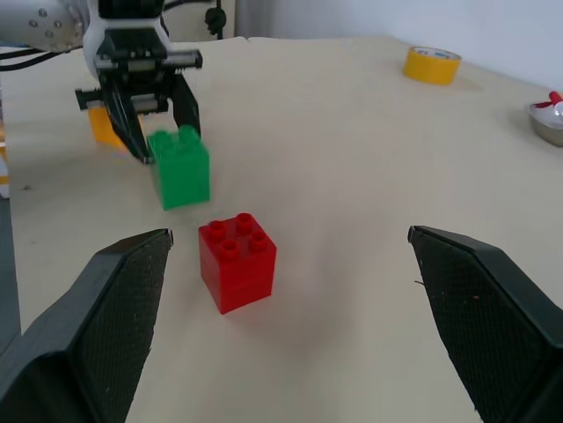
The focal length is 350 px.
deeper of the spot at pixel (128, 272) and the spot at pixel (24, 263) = The spot at pixel (24, 263).
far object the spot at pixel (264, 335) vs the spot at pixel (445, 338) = The spot at pixel (264, 335).
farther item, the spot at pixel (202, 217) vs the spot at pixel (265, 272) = The spot at pixel (202, 217).
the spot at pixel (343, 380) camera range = 163 mm.
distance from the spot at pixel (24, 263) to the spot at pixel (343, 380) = 191 mm.
